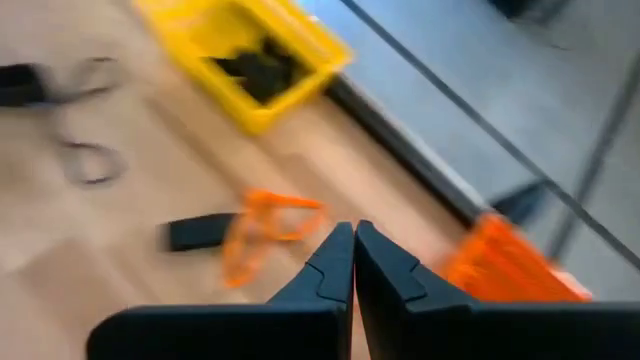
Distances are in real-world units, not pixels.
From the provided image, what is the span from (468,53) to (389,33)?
512 millimetres

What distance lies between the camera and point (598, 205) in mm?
1681

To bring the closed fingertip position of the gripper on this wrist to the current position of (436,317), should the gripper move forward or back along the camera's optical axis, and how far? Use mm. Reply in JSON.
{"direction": "back", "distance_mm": 63}

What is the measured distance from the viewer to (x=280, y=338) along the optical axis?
0.114ft

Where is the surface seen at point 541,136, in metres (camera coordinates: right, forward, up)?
(1.166, 1.748, 0.235)

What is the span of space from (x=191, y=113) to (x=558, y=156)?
1.992m

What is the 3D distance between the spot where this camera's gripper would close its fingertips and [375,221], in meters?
0.184

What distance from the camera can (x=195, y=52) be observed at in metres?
0.243

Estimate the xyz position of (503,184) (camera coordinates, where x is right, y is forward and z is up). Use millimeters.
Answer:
(823, 1502, -22)

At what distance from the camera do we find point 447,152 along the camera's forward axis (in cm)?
147.7

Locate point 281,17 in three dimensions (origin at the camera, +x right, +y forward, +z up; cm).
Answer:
(-4.2, 30.6, 15.3)

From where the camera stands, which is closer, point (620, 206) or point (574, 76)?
point (620, 206)

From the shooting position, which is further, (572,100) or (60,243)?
(572,100)

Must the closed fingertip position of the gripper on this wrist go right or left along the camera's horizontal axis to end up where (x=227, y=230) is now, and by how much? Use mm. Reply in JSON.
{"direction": "left", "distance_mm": 80}

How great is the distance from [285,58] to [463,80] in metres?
1.708

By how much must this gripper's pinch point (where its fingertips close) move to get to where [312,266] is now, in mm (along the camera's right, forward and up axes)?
(-14, -37, -1)

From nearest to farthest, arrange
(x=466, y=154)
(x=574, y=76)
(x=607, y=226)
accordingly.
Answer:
(x=466, y=154), (x=607, y=226), (x=574, y=76)

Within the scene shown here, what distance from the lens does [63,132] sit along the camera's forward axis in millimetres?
243

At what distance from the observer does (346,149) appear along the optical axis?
313 millimetres

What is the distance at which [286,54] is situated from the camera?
0.286 metres

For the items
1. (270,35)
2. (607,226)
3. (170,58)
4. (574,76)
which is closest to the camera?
(170,58)

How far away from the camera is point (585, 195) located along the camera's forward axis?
5.523 ft

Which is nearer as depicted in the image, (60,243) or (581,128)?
(60,243)

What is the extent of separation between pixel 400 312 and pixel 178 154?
247mm

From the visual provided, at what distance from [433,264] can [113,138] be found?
284 millimetres

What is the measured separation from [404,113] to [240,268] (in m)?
1.385

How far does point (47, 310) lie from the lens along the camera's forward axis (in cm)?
19.7
